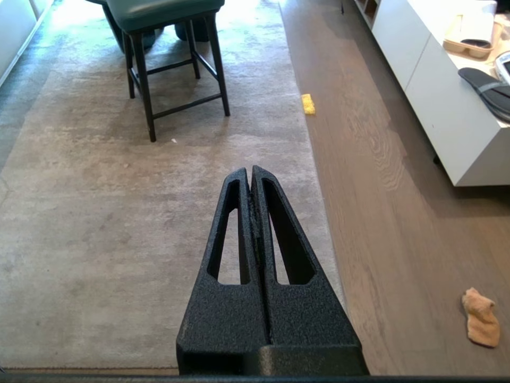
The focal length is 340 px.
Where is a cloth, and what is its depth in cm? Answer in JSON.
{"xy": [480, 317], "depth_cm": 106.1}
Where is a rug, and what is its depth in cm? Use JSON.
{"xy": [103, 223], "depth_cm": 137.6}
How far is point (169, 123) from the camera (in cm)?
172.3
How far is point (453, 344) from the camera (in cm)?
105.8
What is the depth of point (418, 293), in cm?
115.8
